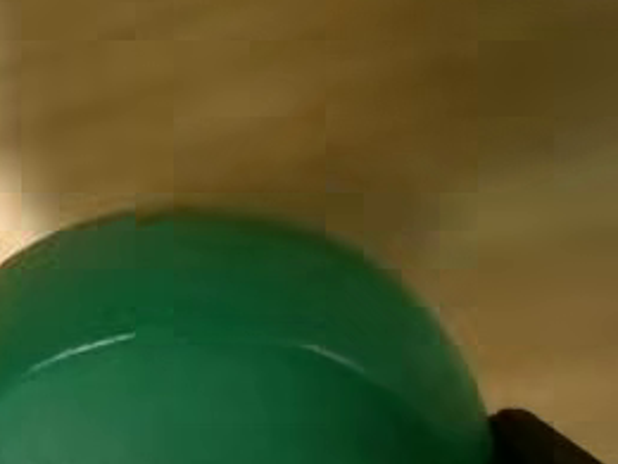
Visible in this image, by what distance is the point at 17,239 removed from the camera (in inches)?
4.84

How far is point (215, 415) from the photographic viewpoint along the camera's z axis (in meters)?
0.08

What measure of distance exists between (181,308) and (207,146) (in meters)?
0.05

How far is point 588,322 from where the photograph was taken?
0.472 ft

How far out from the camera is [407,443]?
0.264 ft

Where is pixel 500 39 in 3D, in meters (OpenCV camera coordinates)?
(0.023, -0.024, 0.117)

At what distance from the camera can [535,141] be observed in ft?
0.41

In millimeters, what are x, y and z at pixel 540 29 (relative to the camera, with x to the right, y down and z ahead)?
(28, -25, 118)

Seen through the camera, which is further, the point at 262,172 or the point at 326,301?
the point at 262,172

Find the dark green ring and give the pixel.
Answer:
[129, 405]

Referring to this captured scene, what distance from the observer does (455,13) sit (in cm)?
11.5

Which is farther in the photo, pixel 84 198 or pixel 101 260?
pixel 84 198

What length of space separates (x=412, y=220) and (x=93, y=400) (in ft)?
0.22

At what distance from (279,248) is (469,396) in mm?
23

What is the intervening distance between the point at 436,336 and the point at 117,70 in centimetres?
5.1

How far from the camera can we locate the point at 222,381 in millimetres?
75

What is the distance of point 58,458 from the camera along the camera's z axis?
0.248 feet

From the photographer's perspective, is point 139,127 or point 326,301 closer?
point 326,301
